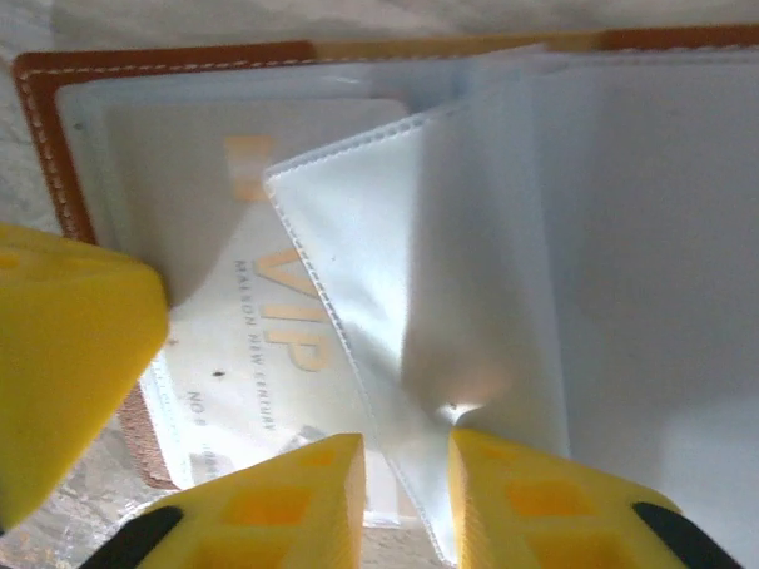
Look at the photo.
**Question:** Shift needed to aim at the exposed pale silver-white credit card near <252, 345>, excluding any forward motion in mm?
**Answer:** left by 32 mm and up by 14 mm

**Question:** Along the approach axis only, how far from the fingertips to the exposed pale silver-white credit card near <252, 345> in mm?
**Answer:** 16 mm

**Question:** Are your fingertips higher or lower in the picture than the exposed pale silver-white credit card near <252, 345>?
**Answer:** lower

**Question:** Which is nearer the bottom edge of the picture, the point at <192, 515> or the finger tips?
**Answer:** the point at <192, 515>

